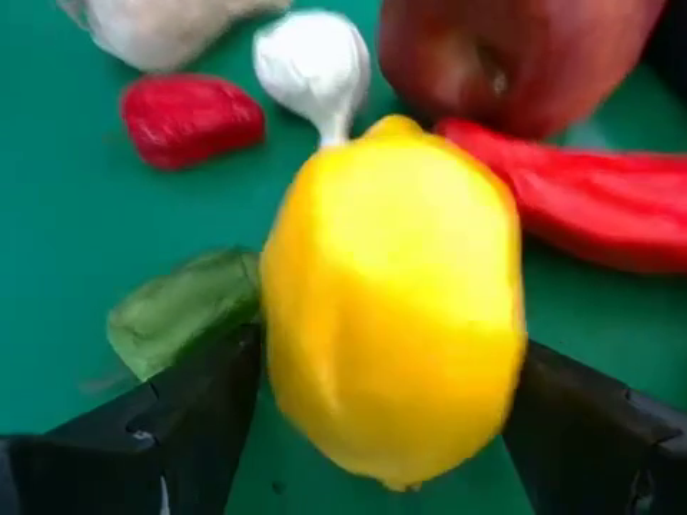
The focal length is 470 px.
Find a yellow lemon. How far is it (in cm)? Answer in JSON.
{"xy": [391, 292], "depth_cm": 8.0}
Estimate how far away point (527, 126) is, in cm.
11.7
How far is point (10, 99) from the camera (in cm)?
16.3
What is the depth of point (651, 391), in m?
0.119
